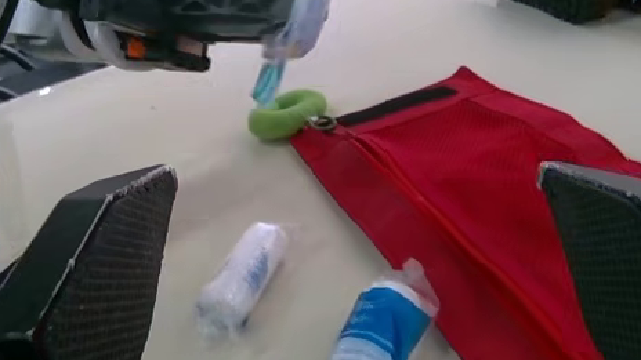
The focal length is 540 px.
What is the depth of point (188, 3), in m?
0.279
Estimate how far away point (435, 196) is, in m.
0.337
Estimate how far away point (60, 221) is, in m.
0.071
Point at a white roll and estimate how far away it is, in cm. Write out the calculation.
Location: (228, 298)
Edges: (206, 336), (271, 225)
Span in the image = √((271 - 206)² + (336 - 225)²) = 129 px
Real span ≈ 7.5 cm
Depth = focal length · real span / span in the image = 540 · 7.5 / 129 = 31.4 cm
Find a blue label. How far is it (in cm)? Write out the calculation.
Location: (384, 319)
Edges: (352, 310), (414, 347)
Span in the image = √((414 - 352)² + (347 - 310)²) = 72 px
Real span ≈ 3.3 cm
Depth = focal length · real span / span in the image = 540 · 3.3 / 72 = 24.8 cm
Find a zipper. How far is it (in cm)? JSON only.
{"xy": [377, 159], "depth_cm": 38.2}
